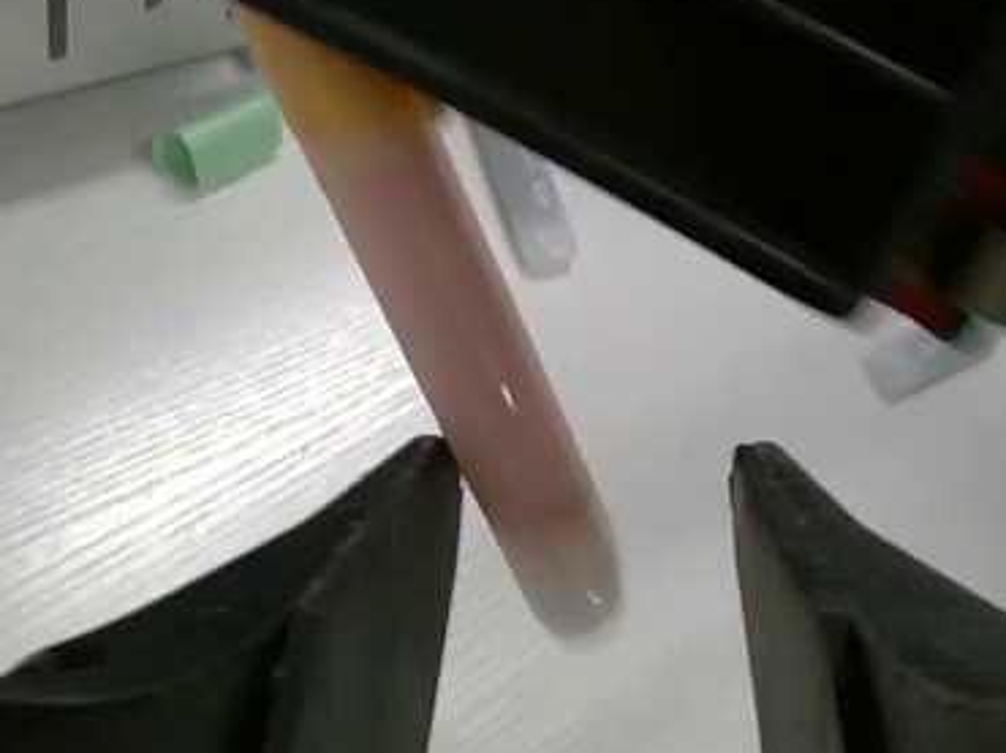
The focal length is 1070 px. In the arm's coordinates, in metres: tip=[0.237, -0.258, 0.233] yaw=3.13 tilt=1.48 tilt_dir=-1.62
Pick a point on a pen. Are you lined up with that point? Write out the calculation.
Pen: at (474, 357)
Spot straight below the gripper: (597, 460)
Error right in the picture ≈ -0.023 m
Error up in the picture ≈ 0.002 m
Picture right, in the arm's axes = (cos(yaw), sin(yaw)) = (cos(3.13), sin(3.13)) = (-1.000, 0.012)
Picture up, in the arm's axes = (-sin(yaw), cos(yaw)) = (-0.012, -1.000)
Move = error right × picture right + error up × picture up = -0.023 × (-1.000, 0.012) + 0.002 × (-0.012, -1.000) = (0.023, -0.002) m
Target = tip + move = (0.237, -0.258) + (0.023, -0.002) = (0.260, -0.260) m
Distance to move = √(0.023² + (-0.002)²) = 0.023 m
Lined up (within 0.02 m)? 0.023 ≥ 0.02, so no
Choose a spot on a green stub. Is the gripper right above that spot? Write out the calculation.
Green stub: at (218, 139)
Spot straight below the gripper: (597, 460)
Error right in the picture ≈ -0.071 m
Error up in the picture ≈ 0.198 m
Picture right, in the arm's axes = (cos(yaw), sin(yaw)) = (cos(3.13), sin(3.13)) = (-1.000, 0.012)
Picture up, in the arm's axes = (-sin(yaw), cos(yaw)) = (-0.012, -1.000)
Move = error right × picture right + error up × picture up = -0.071 × (-1.000, 0.012) + 0.198 × (-0.012, -1.000) = (0.069, -0.199) m
Target = tip + move = (0.237, -0.258) + (0.069, -0.199) = (0.306, -0.457) m
Distance to move = √(0.069² + (-0.199)²) = 0.211 m
Lined up (within 0.02 m)? 0.211 ≥ 0.02, so no
